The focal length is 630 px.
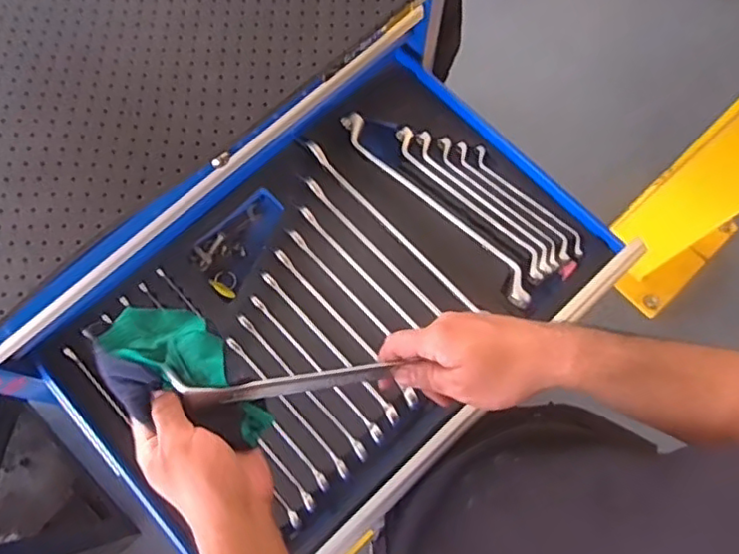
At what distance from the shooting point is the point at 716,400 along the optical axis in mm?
428

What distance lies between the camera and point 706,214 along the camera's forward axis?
1593mm

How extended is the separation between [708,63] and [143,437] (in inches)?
76.59

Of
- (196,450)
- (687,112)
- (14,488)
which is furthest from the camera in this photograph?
(687,112)

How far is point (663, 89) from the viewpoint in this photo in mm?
1923

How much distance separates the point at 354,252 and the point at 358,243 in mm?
12

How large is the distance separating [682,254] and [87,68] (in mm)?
1447

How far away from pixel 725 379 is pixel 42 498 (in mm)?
1455

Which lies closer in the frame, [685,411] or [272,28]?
[685,411]

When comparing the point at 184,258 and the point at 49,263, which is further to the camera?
the point at 184,258

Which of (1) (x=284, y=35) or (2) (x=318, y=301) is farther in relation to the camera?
(2) (x=318, y=301)

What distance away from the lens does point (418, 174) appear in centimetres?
78.9

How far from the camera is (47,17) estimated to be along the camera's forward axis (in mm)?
655

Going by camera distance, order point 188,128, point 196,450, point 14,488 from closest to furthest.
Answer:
point 196,450
point 188,128
point 14,488

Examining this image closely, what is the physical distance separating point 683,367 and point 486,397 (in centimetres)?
13.5

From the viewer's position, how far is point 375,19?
668 mm

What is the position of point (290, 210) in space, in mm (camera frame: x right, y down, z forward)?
(-95, -79, 750)

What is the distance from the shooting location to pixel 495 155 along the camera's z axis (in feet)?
2.621

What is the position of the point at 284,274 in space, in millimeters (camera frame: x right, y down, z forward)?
(-100, -3, 737)

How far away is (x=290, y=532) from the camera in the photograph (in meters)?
0.674

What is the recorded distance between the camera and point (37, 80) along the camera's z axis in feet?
2.051

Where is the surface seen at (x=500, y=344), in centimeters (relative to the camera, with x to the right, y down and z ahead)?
(9.5, 4.9, 46.7)

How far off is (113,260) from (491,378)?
466 mm
